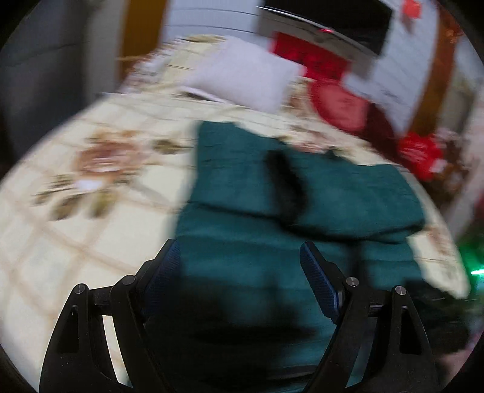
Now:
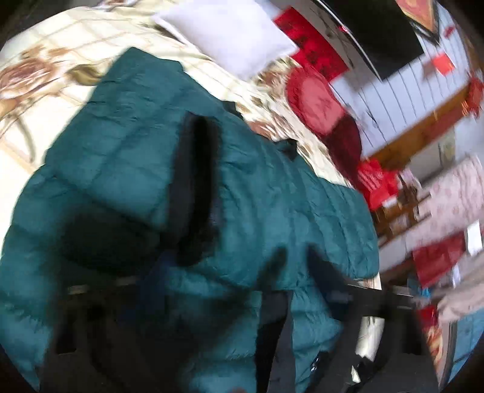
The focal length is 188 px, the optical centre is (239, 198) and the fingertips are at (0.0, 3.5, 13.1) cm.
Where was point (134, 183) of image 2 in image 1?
[250, 196]
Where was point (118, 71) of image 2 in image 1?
[206, 139]
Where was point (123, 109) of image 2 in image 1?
[226, 160]
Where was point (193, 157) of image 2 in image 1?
[280, 175]
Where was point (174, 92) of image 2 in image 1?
[248, 143]
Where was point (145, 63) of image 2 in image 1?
[215, 129]
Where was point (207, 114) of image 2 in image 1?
[274, 149]
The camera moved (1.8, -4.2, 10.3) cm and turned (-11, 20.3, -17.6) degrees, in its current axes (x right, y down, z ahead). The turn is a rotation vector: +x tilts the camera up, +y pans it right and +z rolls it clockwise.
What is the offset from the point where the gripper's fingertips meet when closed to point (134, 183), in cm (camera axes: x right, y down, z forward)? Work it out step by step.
Same point in image 1: (250, 196)
Lens distortion: too large to triangulate
Depth by eye ≈ 11.3 cm
Right of the camera ≈ -7.2 cm
Down from the camera ≈ -1.0 cm
Offset = (right, down, depth) - fingertips = (-7.2, -1.0, 11.3) - (0.0, 3.5, 13.1) = (-7.2, -4.5, -1.8) cm
Is that point where the fingertips would close? no
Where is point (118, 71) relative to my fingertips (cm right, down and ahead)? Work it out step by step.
Same point in image 1: (206, 139)
Lens distortion: too large to triangulate
Depth by eye ≈ 12.8 cm
Right of the camera ≈ -12.5 cm
Down from the camera ≈ -13.2 cm
Offset = (right, down, depth) - fingertips = (-12.5, -13.2, 12.8) - (0.0, 3.5, 13.1) = (-12.5, -16.7, -0.3) cm
Is that point where the fingertips would close? no
